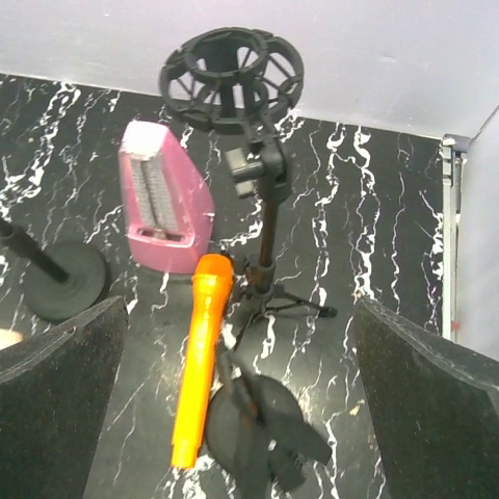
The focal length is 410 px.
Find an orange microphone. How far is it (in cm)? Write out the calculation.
Location: (214, 274)
Endpoints: (188, 468), (216, 253)
Span in pixels = sqrt((216 - 188)^2 + (468 - 253)^2) = 217 px
Physical span ≈ 23.3 cm
Depth = focal length * physical span / span in pixels = 410 * 23.3 / 217 = 44.0 cm
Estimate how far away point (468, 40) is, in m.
0.476
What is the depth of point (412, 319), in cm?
49.9
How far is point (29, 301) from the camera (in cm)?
49.6
